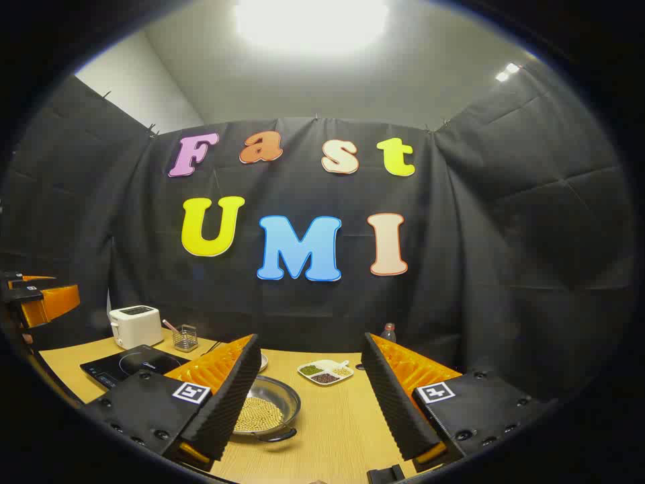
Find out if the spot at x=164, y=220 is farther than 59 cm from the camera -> yes
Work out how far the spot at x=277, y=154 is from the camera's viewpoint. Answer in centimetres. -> 104.7 cm
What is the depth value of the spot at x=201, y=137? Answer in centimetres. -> 105.4 cm
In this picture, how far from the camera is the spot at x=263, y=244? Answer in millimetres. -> 931 mm
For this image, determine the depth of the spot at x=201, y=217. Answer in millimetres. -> 935 mm
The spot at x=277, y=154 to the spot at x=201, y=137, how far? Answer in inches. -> 22.2 in
